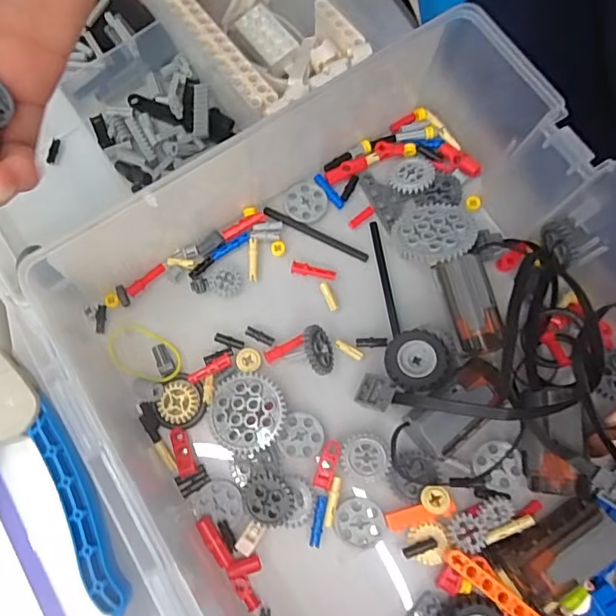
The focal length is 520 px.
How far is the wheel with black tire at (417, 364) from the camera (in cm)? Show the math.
Edges: (384, 360), (451, 360)
Physical span ≈ 3.3 cm
Span in the image = 451 − 384 = 67 px
Distance = focal length × physical span / span in the image = 520 × 3.3 / 67 = 25.6 cm
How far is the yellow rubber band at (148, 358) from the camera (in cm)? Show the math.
Edges: (106, 338), (182, 372)
Physical span ≈ 4.4 cm
Span in the image = √((182 − 106)² + (372 − 338)²) = 83 px
Distance = focal length × physical span / span in the image = 520 × 4.4 / 83 = 27.6 cm
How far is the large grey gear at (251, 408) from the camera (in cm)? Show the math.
Edges: (246, 373), (246, 457)
Physical span ≈ 4.2 cm
Span in the image = 457 − 373 = 84 px
Distance = focal length × physical span / span in the image = 520 × 4.2 / 84 = 26.0 cm
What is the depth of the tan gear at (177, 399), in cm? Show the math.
Edges: (183, 377), (183, 427)
Physical span ≈ 2.6 cm
Span in the image = 427 − 377 = 50 px
Distance = focal length × physical span / span in the image = 520 × 2.6 / 50 = 27.0 cm
